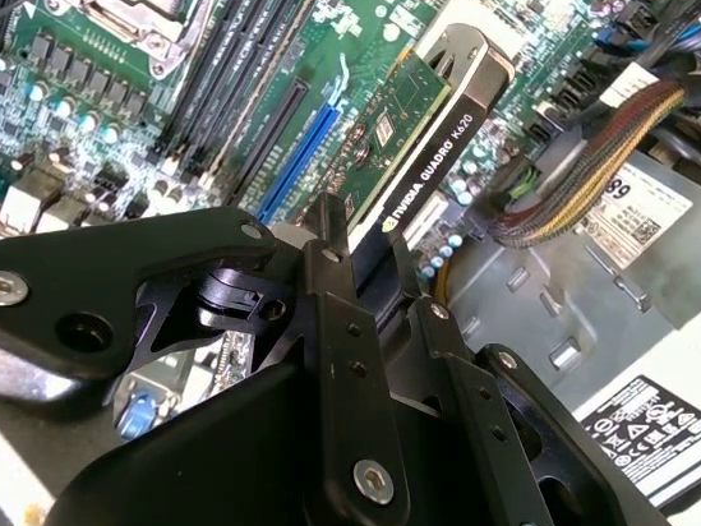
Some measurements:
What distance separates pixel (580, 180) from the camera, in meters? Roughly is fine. 0.22 meters
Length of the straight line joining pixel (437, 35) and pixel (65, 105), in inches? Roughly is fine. 8 inches
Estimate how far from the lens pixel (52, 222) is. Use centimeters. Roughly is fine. 27 centimeters
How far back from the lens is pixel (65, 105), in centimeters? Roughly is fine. 26 centimeters
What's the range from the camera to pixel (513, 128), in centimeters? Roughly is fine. 29 centimeters
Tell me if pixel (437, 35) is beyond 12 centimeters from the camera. yes
